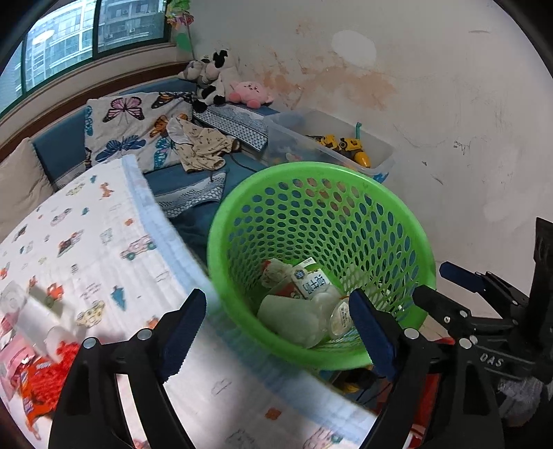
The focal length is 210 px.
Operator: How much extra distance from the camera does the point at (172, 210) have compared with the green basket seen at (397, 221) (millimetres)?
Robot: 393
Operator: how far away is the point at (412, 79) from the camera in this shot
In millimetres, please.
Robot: 470
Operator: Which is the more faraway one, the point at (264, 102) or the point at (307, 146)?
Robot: point at (264, 102)
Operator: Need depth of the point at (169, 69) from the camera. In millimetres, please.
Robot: 954
